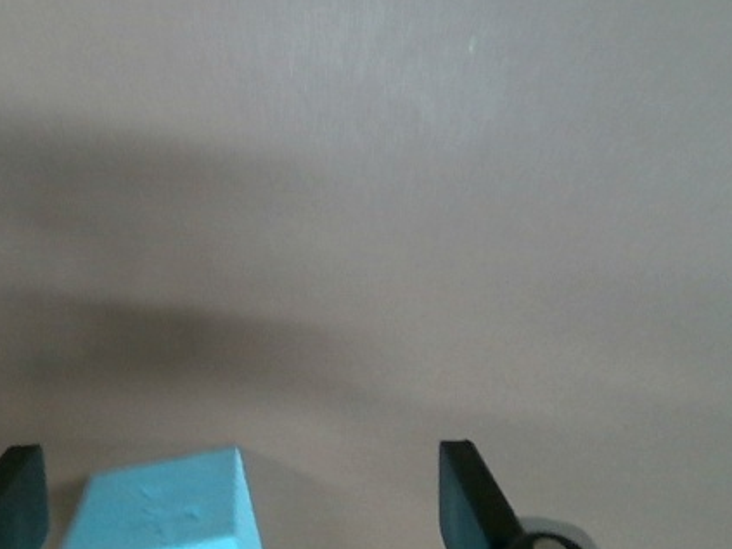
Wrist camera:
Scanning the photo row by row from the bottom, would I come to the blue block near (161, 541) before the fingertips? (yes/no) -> yes
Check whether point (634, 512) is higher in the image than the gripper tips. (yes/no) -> no
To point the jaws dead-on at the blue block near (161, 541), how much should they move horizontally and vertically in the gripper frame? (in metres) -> left 0.031 metres / down 0.058 metres
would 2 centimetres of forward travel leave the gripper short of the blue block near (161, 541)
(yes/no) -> yes
